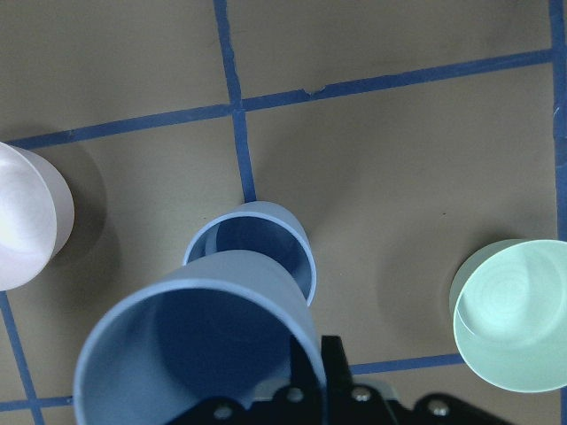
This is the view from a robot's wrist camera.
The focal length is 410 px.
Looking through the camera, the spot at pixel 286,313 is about 13.3 centimeters away.
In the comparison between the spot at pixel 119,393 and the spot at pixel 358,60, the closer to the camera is the spot at pixel 119,393.
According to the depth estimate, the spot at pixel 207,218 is 34.4 centimeters from the camera.
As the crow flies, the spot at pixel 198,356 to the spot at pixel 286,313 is 8.5 centimeters.
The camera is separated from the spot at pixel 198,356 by 19.8 centimeters.
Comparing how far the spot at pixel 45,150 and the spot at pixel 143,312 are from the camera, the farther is the spot at pixel 45,150.
